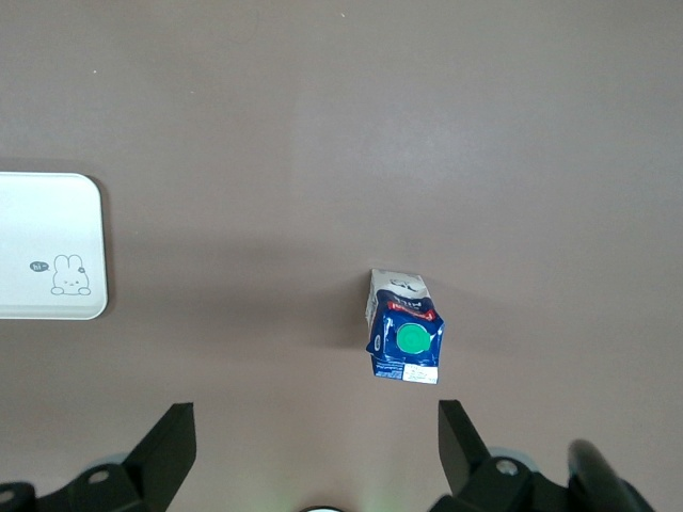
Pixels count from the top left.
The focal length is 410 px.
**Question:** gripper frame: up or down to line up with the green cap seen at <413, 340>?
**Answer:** down

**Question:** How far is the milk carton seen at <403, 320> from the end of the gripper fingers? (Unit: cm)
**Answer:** 29.8 centimetres

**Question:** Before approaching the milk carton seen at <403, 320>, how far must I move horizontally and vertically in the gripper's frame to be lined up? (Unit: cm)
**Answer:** 7.9 centimetres right and 4.2 centimetres down

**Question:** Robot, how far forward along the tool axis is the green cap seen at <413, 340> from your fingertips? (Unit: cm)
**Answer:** 26.9 centimetres

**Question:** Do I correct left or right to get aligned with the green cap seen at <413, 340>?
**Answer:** right

